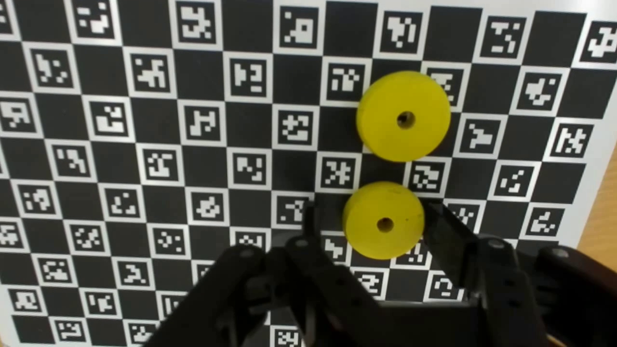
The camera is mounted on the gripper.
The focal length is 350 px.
Query: In this picture, how far from the camera is point (311,190)?
Result: 16.3 cm.
Query: What's the distance from my viewpoint to point (416,238)?
Result: 16.0 cm.
Query: How far apart, point to point, are point (311,190) and point (48,108)?
Result: 11.8 cm.
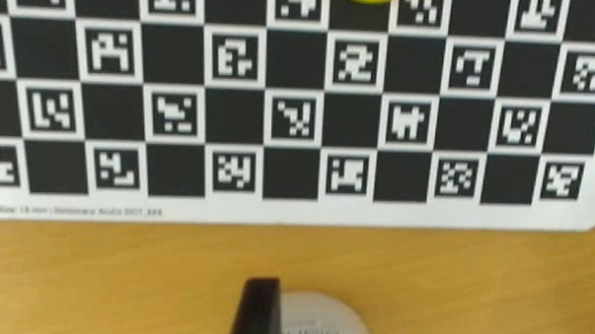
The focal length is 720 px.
Query: In this picture, how far from the camera is point (317,192)?
Result: 25.9 cm.
Query: What's the distance from my viewpoint to point (348,294)?
Result: 28.0 cm.
Query: How far apart, point to point, are point (152,67) and point (355,23)?
Result: 6.8 cm.
